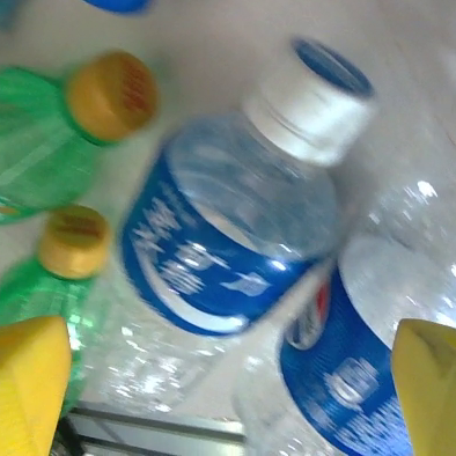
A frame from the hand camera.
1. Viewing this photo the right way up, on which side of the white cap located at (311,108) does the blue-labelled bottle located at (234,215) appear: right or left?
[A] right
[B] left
B
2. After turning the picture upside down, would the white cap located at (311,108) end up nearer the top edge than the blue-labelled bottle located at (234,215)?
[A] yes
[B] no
B
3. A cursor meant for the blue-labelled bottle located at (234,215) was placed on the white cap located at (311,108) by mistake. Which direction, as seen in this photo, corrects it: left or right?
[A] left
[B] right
A
